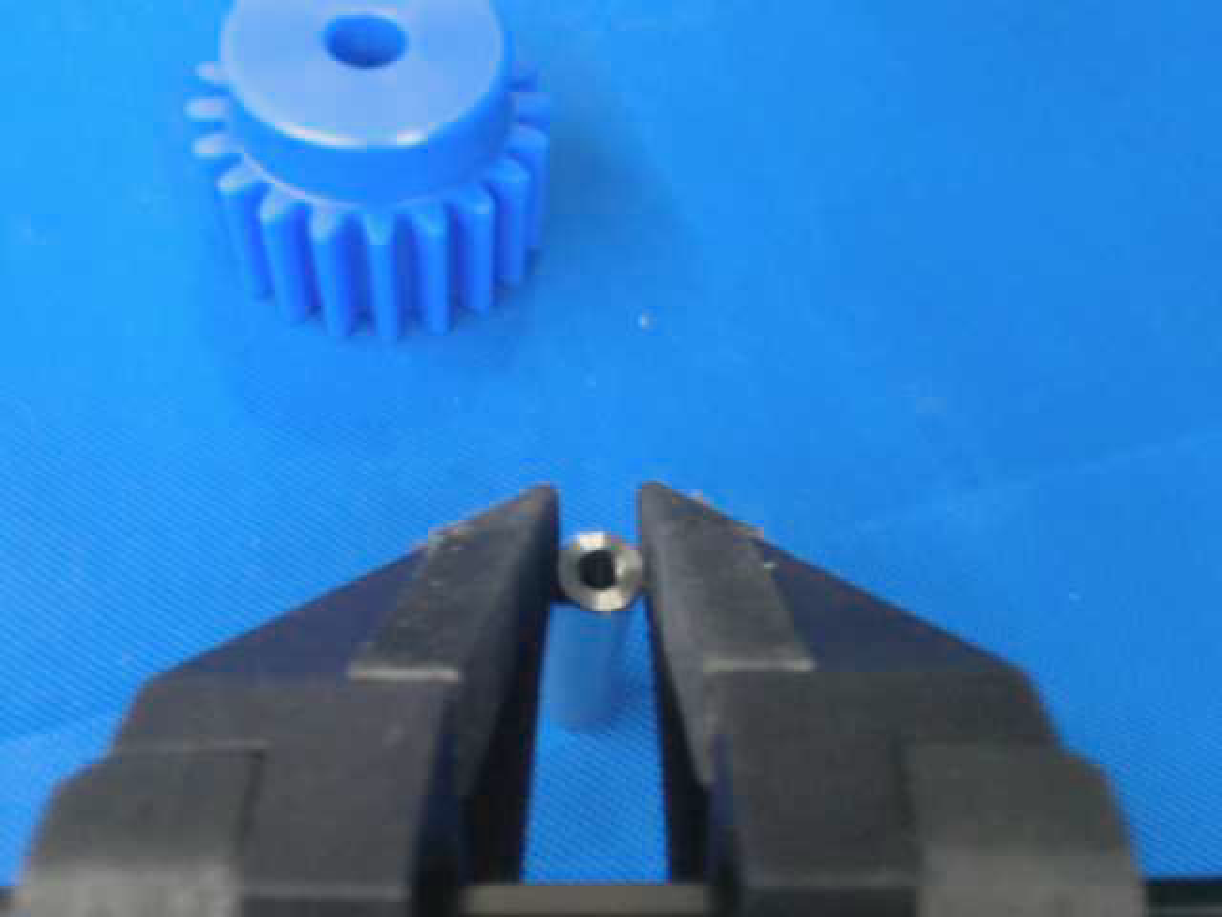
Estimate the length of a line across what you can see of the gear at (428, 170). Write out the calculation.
Real span: about 6.0 cm
Edge pixels: (209, 170), (547, 170)
Span in pixels = 547 - 209 = 338 px
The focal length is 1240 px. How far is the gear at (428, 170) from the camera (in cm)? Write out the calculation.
Distance from the camera = focal length * real span / span in pixels = 1240 * 6.0 / 338 = 22.0 cm
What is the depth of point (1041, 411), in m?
0.24
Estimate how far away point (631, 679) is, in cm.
20.5
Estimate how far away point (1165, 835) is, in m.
0.20
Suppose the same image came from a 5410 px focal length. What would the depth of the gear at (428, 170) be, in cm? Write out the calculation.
Distance from the camera = focal length * real span / span in pixels = 5410 * 6.0 / 338 = 96.0 cm
